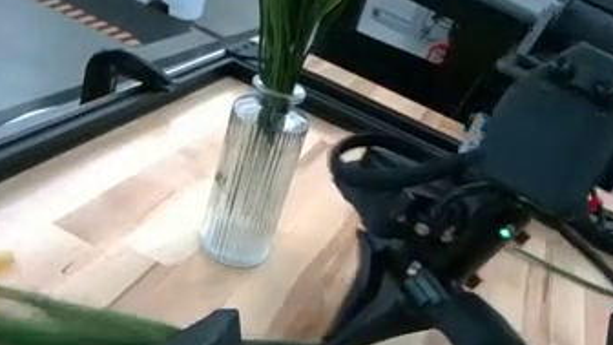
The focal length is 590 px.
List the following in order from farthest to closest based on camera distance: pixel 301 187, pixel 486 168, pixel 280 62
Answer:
pixel 301 187
pixel 280 62
pixel 486 168

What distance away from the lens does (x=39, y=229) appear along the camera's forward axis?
41.2 cm

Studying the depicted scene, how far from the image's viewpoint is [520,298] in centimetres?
49.7

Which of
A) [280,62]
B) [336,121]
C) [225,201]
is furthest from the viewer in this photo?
[336,121]

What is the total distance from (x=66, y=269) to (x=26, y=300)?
2.11 inches

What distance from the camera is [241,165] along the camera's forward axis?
1.308 feet

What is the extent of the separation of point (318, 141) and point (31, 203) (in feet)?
0.98

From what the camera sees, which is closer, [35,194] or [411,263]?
[411,263]

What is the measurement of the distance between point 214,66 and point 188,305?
1.189ft

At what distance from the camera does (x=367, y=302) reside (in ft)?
1.24

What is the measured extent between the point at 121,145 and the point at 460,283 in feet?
1.04

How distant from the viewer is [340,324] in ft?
1.25

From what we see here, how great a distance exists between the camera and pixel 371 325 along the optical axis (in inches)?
14.38

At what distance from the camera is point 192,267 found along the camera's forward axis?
0.42 meters

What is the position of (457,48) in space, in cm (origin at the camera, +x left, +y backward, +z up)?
(-24.5, -95.7, 20.0)

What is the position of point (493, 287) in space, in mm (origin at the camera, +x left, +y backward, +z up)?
(-165, -499, -101)

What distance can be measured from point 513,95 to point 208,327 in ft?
0.73

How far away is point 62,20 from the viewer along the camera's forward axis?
2810 mm

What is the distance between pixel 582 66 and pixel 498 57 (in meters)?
0.70

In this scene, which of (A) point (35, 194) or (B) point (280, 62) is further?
(A) point (35, 194)

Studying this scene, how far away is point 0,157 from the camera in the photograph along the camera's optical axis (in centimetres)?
44.1

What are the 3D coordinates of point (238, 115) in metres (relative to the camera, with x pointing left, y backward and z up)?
(0.042, -0.391, 0.035)

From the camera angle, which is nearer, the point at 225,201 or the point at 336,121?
the point at 225,201
